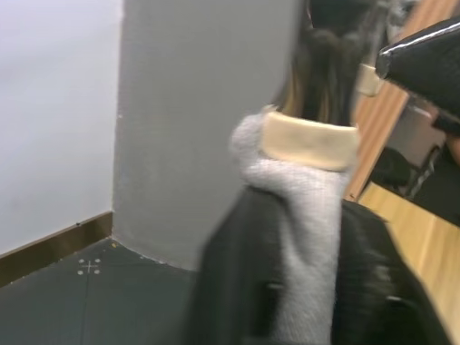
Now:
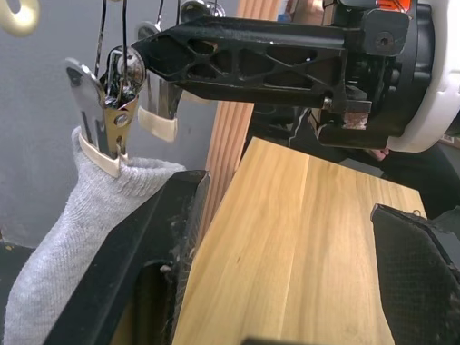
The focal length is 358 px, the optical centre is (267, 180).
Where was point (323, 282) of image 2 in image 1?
out of view
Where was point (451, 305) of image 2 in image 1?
on the gripper
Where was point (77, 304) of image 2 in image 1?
on the gripper
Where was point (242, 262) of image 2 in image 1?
hidden
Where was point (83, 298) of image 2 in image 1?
on the gripper
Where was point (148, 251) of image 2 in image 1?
on the gripper
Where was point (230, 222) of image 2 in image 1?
hidden
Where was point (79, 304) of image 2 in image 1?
on the gripper
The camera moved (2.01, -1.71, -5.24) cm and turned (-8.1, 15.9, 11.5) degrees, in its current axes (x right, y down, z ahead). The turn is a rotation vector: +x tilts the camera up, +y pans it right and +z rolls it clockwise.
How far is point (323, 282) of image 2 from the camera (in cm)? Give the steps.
Match in image 1: out of view, so can't triangulate
Estimated depth ≈ 37.8 cm
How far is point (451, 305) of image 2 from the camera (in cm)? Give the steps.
Match in image 1: it moves with the camera, so can't triangulate
Estimated depth ≈ 6.5 cm
